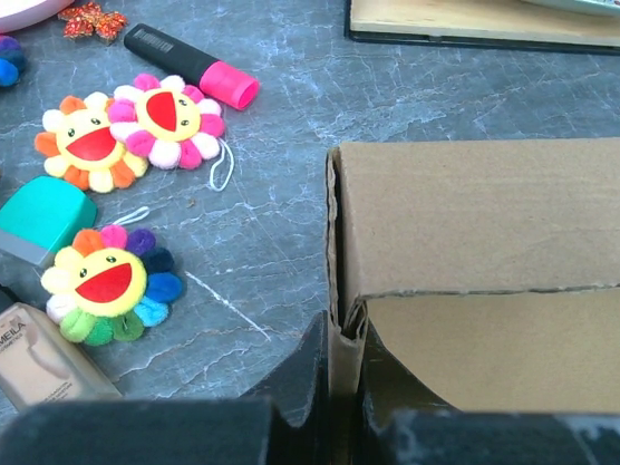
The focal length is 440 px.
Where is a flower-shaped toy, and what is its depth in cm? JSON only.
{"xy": [110, 283], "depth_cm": 24.2}
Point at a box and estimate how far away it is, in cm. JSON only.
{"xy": [524, 272], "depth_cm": 10.1}
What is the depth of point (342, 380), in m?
0.091
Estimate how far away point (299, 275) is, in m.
0.270
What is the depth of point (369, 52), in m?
0.337
